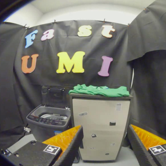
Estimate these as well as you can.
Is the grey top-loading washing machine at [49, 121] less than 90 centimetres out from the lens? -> Yes
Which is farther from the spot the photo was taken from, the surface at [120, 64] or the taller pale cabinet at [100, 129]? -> The surface at [120, 64]
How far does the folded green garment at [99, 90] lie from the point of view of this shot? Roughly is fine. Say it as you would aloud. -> Fifty-three centimetres
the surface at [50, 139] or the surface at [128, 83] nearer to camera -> The surface at [50, 139]
